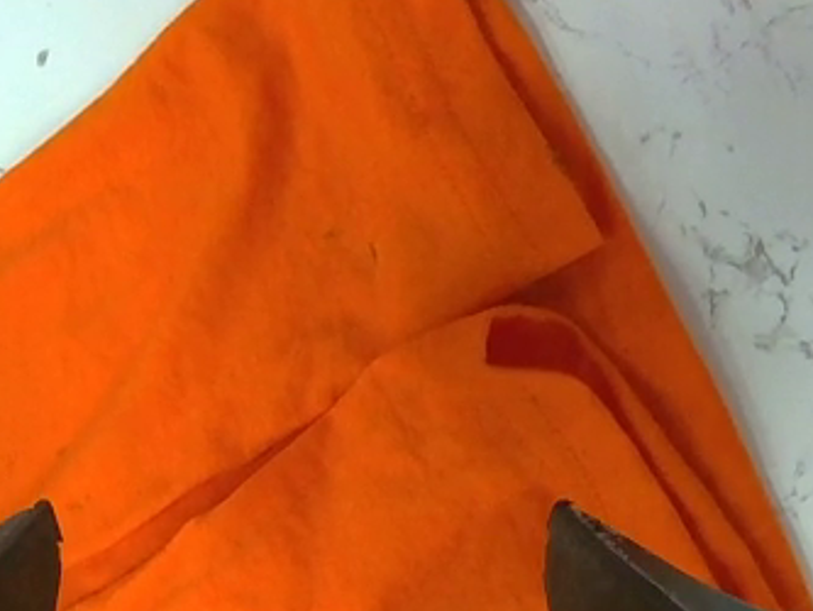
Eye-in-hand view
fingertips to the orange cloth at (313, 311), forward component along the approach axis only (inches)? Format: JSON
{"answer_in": 3.5}
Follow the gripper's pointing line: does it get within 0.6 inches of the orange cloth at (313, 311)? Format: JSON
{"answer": false}
